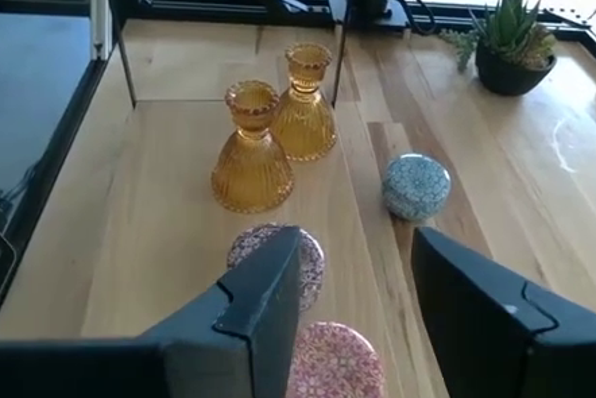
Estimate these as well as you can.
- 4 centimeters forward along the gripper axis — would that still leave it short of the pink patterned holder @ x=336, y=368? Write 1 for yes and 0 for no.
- 1
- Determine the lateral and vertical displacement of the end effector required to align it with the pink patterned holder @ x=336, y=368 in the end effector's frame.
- left 0.3 centimeters, then down 12.9 centimeters
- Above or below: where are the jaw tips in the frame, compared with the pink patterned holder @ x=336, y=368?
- above
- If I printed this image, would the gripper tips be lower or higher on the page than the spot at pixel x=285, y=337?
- higher
